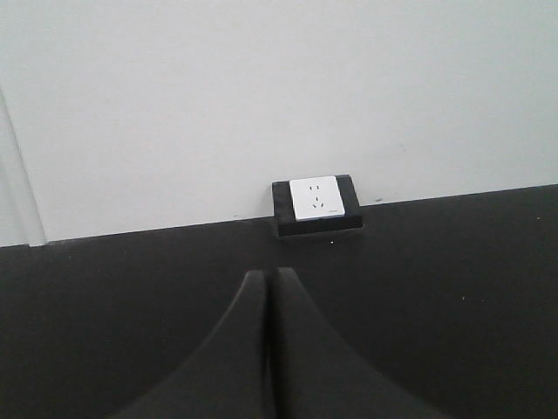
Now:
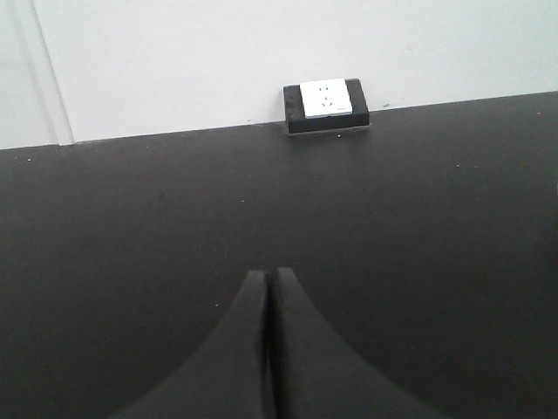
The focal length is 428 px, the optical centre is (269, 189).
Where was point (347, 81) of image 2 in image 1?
[338, 178]
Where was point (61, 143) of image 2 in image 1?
[31, 243]
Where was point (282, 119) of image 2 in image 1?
[271, 214]
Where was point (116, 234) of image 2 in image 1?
[80, 402]
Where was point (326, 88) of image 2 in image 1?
[317, 187]
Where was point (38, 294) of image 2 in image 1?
out of view
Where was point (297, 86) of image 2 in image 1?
[287, 183]
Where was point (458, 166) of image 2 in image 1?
[463, 298]
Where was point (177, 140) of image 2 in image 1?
[157, 243]
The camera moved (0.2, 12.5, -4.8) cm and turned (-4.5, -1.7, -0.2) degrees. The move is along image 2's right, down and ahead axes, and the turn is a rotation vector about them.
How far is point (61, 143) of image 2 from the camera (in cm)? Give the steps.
Match in image 1: (31, 243)
Lens distortion: small
With the camera's turn undone = (31, 243) rotated by (4.5, 1.7, 0.2) degrees = (49, 208)
Shift in y = 208 - 143 = 65 px
Pixels from centre = 208 - 189 = 19 px
Depth = (focal length * move down - pixels from centre * move ahead) / shift = (428 * 12.5 - 19 * (-4.8)) / 65 = (5350 - (-91.2)) / 65 = 5441.2 / 65 = 83.7 cm
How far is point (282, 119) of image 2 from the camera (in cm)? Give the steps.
Match in image 1: (271, 214)
Lens distortion: small
With the camera's turn undone = (271, 214) rotated by (4.5, 1.7, 0.2) degrees = (284, 180)
Shift in y = 180 - 119 = 61 px
Pixels from centre = 180 - 189 = -9 px
Depth = (focal length * move down - pixels from centre * move ahead) / shift = (428 * 12.5 - (-9) * (-4.8)) / 61 = (5350 - 43.2) / 61 = 5306.8 / 61 = 87.0 cm
